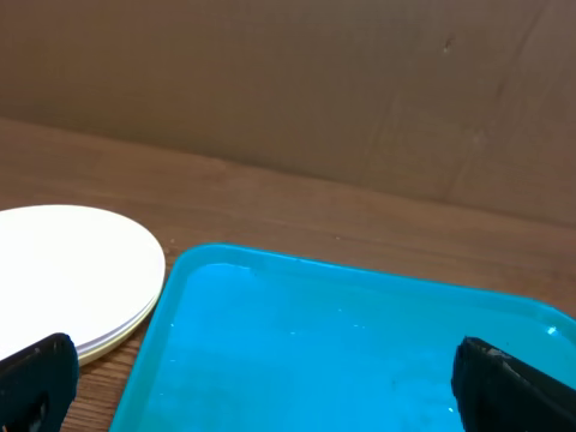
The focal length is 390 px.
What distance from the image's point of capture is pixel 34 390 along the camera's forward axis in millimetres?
75

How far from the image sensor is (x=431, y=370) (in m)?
0.322

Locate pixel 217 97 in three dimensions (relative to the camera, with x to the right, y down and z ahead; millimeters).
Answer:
(-105, -176, 574)

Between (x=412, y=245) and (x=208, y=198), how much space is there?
0.266 m

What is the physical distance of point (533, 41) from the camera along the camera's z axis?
529 mm

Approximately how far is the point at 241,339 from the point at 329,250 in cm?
17.8

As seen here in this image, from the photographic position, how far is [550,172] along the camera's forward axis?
24.96 inches

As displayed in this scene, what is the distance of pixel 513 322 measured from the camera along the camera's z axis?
40.0 cm

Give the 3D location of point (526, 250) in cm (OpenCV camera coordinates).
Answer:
(33.0, 4.7, 55.7)

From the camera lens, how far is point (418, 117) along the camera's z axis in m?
0.585

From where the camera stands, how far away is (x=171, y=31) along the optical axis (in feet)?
1.731

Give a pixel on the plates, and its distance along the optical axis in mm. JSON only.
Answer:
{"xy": [24, 282], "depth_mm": 302}

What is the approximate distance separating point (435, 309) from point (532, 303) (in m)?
0.110

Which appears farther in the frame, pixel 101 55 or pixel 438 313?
pixel 101 55

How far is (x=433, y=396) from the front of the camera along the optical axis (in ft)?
0.982

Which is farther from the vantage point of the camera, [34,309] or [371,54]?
[371,54]

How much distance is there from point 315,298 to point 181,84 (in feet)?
1.251

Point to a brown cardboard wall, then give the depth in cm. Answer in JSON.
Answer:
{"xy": [360, 97], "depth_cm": 57.0}

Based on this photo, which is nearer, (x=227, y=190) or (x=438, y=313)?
(x=438, y=313)
